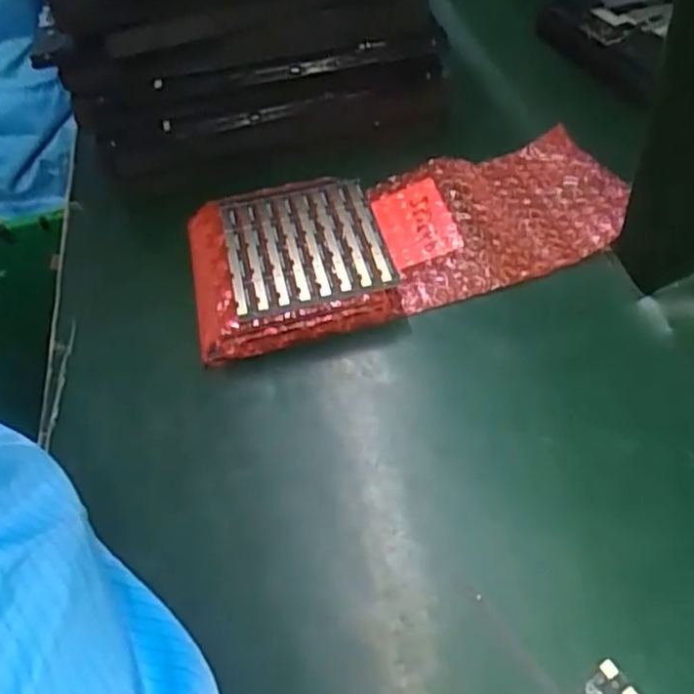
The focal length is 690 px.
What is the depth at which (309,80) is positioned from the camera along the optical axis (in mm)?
455

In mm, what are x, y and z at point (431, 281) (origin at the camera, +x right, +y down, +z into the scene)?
(51, -40, 409)

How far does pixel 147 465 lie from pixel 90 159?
0.24 m

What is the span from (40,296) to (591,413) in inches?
24.03

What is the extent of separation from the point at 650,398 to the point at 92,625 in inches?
10.92

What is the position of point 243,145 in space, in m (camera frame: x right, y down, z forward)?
(-0.072, -0.141, 0.482)

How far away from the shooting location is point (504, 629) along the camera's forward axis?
0.29 m

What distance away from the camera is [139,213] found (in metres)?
0.51

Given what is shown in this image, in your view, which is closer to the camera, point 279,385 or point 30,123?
point 279,385

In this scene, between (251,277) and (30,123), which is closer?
(251,277)

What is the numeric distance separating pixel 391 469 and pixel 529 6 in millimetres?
729

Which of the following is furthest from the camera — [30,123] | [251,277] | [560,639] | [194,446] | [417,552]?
[30,123]

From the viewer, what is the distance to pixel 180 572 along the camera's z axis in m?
0.32

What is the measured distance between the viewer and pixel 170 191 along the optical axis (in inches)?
19.51

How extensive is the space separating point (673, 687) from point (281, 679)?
0.516ft

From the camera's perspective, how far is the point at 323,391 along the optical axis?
37.5cm

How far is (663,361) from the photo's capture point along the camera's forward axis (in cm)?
35.9

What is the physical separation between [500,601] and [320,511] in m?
0.09

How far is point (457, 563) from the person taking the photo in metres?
0.31

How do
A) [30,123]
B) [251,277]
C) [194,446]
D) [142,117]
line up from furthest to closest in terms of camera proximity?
[30,123]
[142,117]
[251,277]
[194,446]

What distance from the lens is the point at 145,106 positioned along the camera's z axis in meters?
0.46

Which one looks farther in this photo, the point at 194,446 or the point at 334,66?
the point at 334,66

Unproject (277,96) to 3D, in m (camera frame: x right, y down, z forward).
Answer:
(-0.046, -0.168, 0.459)
